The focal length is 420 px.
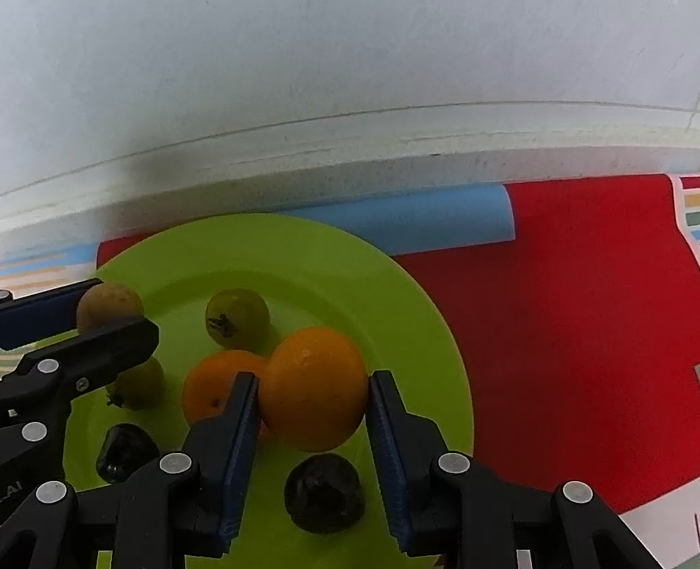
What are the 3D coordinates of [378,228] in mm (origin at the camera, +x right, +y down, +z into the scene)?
(15, -29, 220)

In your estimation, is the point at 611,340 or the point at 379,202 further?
the point at 379,202

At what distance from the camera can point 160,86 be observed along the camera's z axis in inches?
6.84

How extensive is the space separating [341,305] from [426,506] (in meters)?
0.123

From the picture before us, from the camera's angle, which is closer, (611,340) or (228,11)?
(228,11)

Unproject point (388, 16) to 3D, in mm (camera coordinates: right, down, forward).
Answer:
(20, -118, 160)

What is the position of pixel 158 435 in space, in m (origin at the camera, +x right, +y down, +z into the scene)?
(-0.085, 0.069, 0.169)

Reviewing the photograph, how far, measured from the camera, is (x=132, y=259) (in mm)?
213

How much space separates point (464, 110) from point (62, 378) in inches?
8.37

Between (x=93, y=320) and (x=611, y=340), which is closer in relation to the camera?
(x=93, y=320)

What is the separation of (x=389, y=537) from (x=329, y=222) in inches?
6.10

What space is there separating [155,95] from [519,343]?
0.697 ft

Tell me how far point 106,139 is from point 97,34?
63 mm

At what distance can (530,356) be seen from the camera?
18.2 centimetres

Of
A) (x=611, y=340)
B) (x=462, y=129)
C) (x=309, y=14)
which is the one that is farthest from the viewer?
(x=462, y=129)

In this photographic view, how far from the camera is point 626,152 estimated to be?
20.8cm

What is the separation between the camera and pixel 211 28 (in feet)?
0.508

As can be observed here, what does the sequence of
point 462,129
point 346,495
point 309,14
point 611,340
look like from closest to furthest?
point 346,495 → point 309,14 → point 611,340 → point 462,129

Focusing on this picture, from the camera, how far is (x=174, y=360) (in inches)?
7.50

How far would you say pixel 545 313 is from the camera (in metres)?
0.192

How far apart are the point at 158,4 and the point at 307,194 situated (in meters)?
0.125

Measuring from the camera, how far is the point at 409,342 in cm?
17.5

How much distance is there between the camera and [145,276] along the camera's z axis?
8.24 inches
